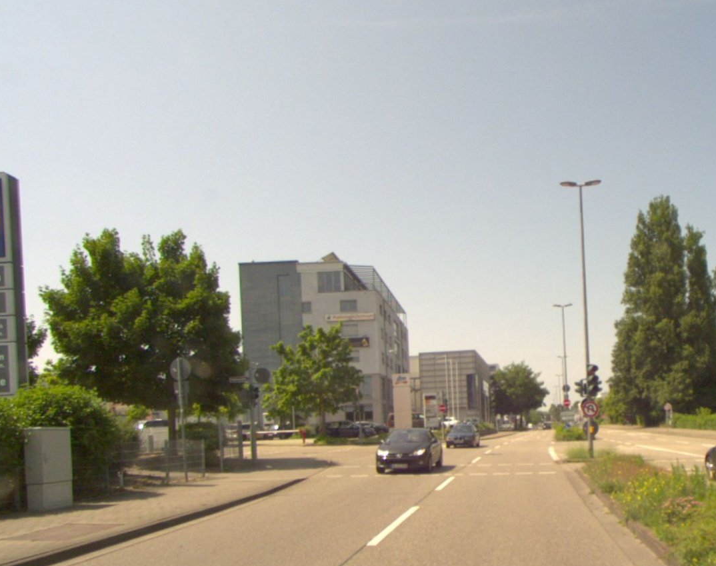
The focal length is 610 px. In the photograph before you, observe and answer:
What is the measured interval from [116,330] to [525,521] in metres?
16.4

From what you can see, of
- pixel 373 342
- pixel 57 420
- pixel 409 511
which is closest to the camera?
pixel 409 511

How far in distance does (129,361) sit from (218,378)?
117 inches

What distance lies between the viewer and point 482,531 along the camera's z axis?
850 cm

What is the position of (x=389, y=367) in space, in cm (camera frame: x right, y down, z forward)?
(415, 1016, 7471)

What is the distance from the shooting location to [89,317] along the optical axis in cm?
2251

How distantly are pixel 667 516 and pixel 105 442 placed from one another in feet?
38.0

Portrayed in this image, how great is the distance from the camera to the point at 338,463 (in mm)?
24694

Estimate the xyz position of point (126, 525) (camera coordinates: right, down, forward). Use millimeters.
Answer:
(-3688, 3997, 10436)

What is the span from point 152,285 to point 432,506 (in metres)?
16.2

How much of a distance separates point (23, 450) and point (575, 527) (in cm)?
949

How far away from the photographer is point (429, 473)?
58.2ft

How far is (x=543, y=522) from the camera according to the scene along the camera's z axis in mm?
9005

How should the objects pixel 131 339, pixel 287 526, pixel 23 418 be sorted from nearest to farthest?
pixel 287 526, pixel 23 418, pixel 131 339

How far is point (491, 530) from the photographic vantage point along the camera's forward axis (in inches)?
335

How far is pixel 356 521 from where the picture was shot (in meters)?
10.2

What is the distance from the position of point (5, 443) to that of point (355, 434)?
36.1 meters

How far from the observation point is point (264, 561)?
7415mm

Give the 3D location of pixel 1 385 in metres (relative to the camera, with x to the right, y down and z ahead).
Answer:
(-8.15, 2.64, 16.60)

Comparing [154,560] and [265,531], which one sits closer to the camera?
[154,560]

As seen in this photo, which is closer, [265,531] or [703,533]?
[703,533]

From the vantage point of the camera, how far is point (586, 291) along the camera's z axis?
2143 cm

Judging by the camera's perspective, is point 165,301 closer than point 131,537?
No
